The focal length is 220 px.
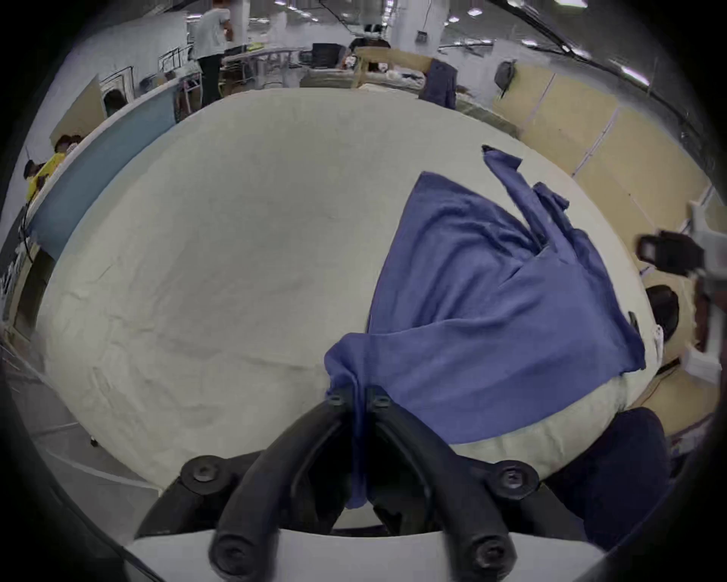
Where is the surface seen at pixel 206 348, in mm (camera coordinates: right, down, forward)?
(-123, 44, 137)

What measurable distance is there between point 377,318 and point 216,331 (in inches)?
5.14

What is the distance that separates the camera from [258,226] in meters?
0.199

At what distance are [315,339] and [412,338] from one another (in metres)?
0.073

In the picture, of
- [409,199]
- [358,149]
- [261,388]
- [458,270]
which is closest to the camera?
[261,388]

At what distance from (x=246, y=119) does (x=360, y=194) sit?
424 mm

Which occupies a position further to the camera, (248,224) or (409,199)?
(409,199)

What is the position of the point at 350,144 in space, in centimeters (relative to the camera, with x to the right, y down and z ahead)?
(-2.3, -25.1, 31.0)

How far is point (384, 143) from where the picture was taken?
330 millimetres

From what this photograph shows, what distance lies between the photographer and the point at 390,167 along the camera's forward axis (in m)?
0.286

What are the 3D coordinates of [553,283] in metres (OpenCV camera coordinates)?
(0.232, -0.011, 0.198)

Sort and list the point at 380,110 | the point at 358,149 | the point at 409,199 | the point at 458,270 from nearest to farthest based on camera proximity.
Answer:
the point at 458,270 → the point at 409,199 → the point at 358,149 → the point at 380,110

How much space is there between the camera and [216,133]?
312 millimetres

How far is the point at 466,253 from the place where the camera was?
0.205m

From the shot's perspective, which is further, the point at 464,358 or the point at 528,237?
the point at 528,237

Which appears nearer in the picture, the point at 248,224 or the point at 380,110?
the point at 248,224

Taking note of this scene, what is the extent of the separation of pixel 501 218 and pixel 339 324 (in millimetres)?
246

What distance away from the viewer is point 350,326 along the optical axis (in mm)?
166

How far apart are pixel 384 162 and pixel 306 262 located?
0.215m

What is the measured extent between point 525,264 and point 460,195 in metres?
0.120

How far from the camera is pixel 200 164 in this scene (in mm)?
248

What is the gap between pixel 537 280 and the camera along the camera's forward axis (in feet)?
0.646

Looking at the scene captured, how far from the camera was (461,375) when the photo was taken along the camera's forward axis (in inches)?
6.26
